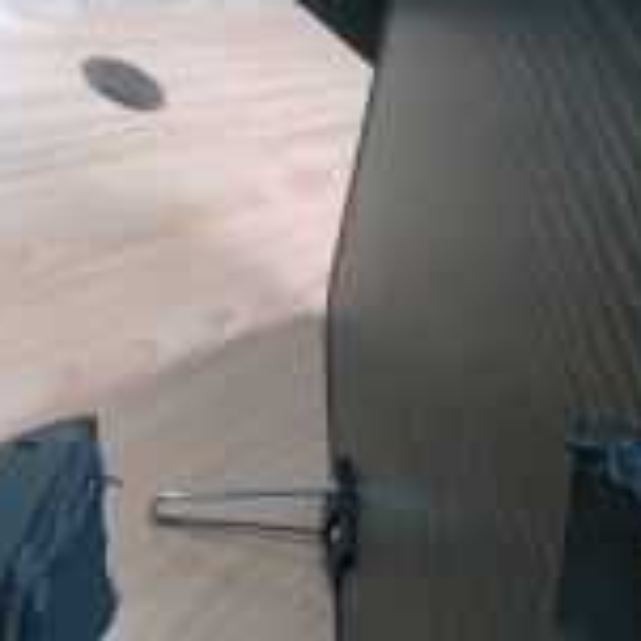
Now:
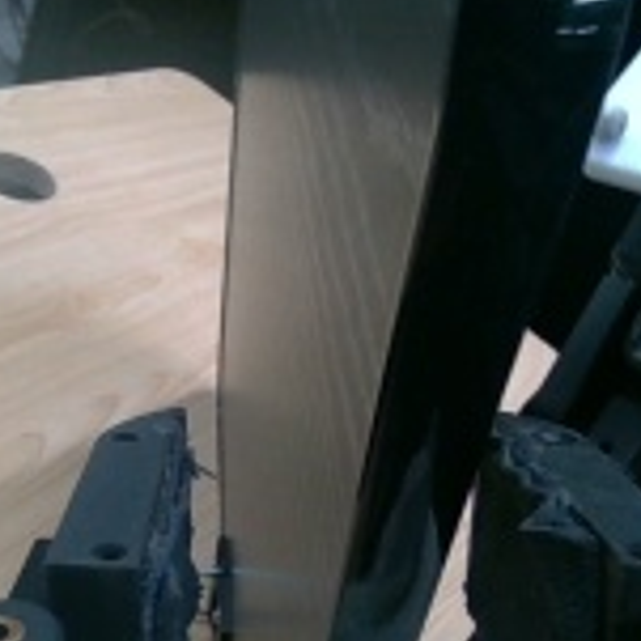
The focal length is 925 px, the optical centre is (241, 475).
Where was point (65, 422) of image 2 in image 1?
[178, 331]
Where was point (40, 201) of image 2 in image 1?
[149, 111]
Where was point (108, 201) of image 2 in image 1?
[215, 118]
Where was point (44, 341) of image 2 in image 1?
[155, 250]
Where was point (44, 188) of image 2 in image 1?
[153, 99]
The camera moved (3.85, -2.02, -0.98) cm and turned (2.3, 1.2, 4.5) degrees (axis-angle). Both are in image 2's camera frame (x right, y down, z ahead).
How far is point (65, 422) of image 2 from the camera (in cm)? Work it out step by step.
Same point in image 1: (178, 331)
Lens distortion: small
Corrected for the turn = (178, 331) rotated by (-2.3, -1.2, -4.5) degrees = (149, 375)
Parallax in x = 149 - 65 = 84 px
Pixels from centre = 149 - 241 = -92 px
Depth = (focal length · move right - pixels from centre · move ahead) / parallax = (925 · 3.85 - (-92) · (-0.98)) / 84 = (3561.25 - 90.16) / 84 = 3471.09 / 84 = 41.3 cm
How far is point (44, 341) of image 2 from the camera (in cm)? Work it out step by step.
Same point in image 1: (155, 250)
Lens distortion: small
Corrected for the turn = (155, 250) rotated by (-2.3, -1.2, -4.5) degrees = (120, 297)
Parallax in x = 120 - 44 = 76 px
Pixels from centre = 120 - 241 = -121 px
Depth = (focal length · move right - pixels from centre · move ahead) / parallax = (925 · 3.85 - (-121) · (-0.98)) / 76 = (3561.25 - 118.58) / 76 = 3442.67 / 76 = 45.3 cm
